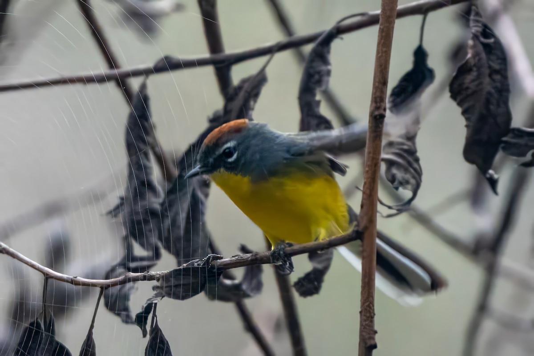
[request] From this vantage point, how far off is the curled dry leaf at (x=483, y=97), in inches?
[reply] Maybe 9.0 inches.
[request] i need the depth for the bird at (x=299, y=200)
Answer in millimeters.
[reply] Roughly 238 millimeters from the viewpoint.
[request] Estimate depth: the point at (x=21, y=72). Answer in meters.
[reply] 0.205 meters, roughly.
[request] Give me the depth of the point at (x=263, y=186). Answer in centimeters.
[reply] About 23.3 centimeters.
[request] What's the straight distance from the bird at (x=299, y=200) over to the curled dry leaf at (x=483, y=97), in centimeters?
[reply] 8.5 centimeters
